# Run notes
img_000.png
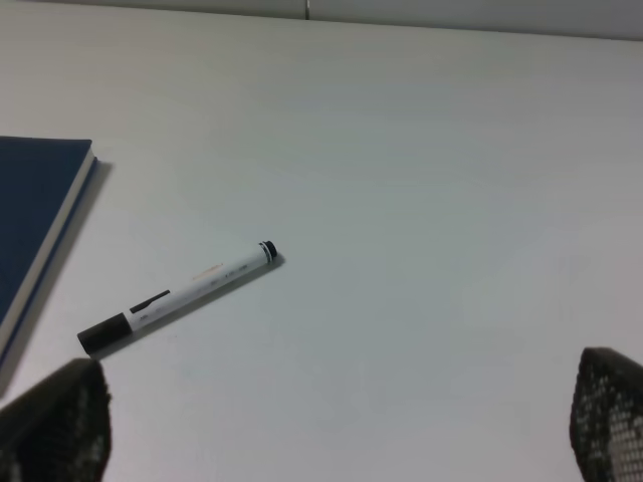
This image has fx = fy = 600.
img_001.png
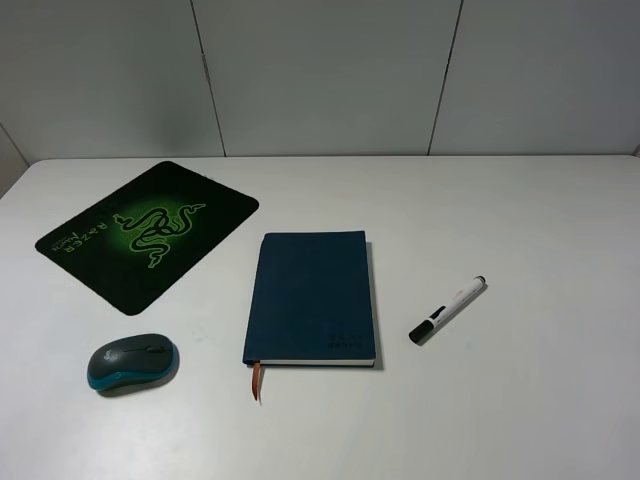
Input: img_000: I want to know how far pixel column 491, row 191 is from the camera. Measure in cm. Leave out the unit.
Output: 49.2
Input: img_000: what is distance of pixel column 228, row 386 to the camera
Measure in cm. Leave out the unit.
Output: 38.0
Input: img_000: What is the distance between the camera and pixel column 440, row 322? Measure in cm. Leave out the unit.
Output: 40.9
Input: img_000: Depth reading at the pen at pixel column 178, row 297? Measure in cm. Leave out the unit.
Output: 41.2
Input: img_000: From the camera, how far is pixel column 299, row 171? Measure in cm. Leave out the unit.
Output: 50.7
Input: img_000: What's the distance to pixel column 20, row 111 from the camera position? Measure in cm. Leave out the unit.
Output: 55.9
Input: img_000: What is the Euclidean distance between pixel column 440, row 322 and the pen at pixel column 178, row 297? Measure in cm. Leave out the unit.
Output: 17.8
